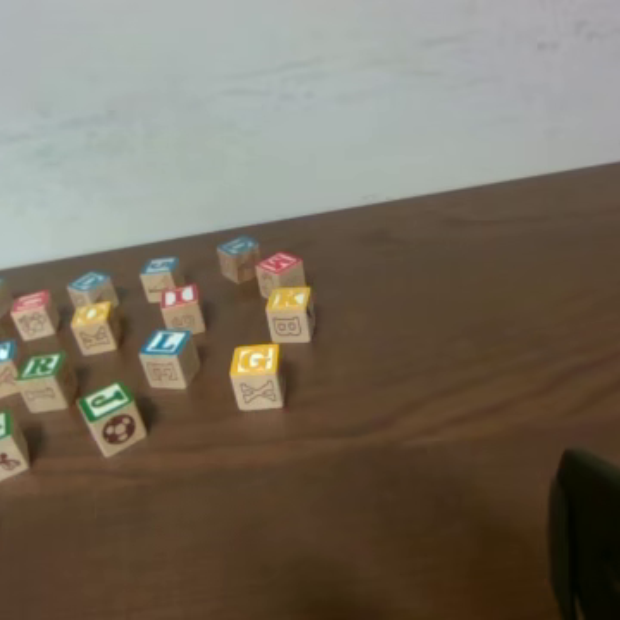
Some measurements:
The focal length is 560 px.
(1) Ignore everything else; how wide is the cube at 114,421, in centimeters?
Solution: About 2.9 centimeters, judging by the image.
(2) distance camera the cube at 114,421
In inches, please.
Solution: The camera is 13.5 inches from the cube at 114,421.
